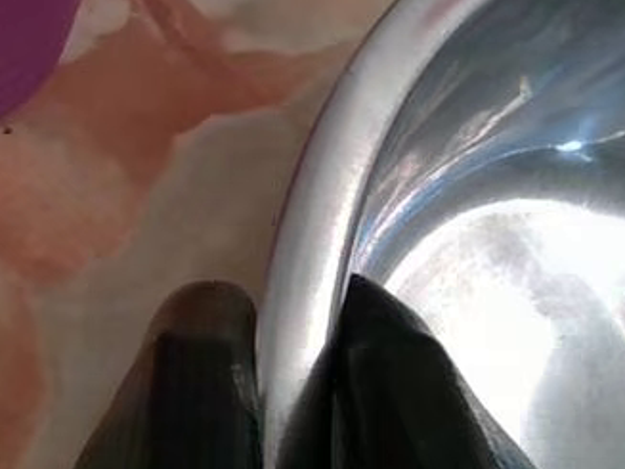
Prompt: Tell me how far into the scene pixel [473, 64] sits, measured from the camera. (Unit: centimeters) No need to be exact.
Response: About 12 cm.

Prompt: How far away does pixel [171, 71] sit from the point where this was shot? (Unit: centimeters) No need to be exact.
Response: Somewhere near 16 cm.

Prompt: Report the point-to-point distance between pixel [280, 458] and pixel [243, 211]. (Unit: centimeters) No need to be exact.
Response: It's about 8 cm.

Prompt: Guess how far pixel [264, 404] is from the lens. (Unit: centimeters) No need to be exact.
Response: Estimated at 7 cm.

